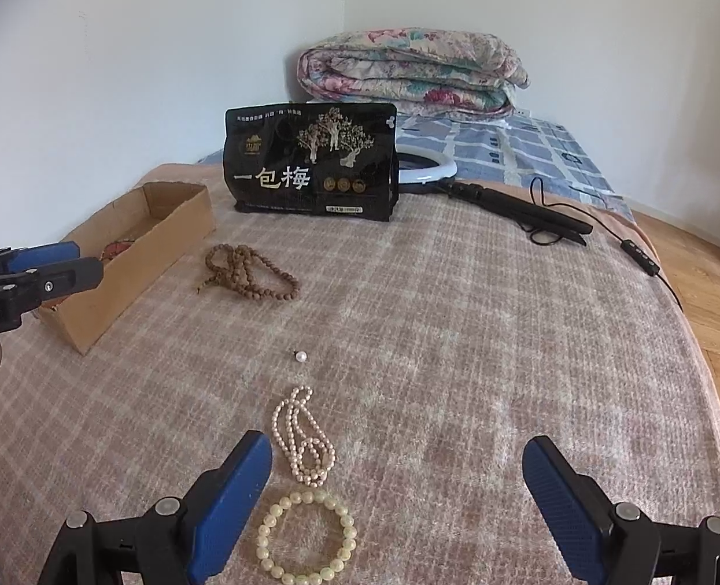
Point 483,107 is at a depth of 39.2 inches.
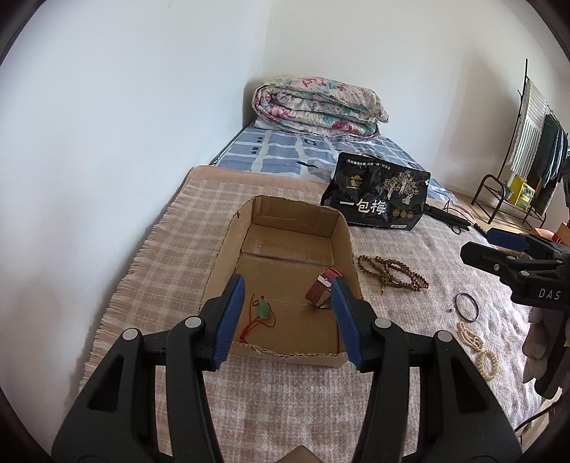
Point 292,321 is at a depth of 10.4 inches.
